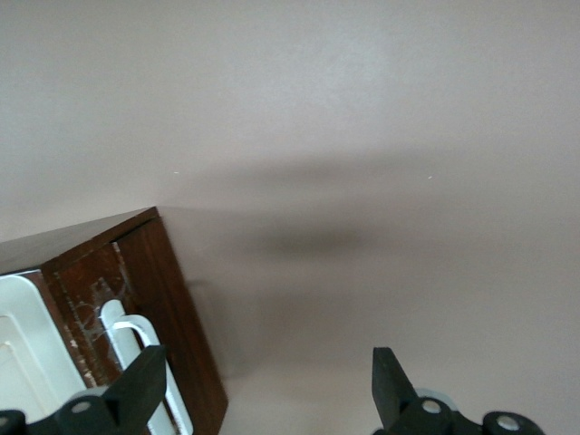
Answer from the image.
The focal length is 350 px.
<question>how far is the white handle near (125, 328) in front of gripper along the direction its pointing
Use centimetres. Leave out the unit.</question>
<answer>18.7</answer>
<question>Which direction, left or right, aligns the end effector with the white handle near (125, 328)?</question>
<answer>left</answer>
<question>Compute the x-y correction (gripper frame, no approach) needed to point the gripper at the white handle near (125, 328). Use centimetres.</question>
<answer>left by 16.0 and down by 8.9</answer>
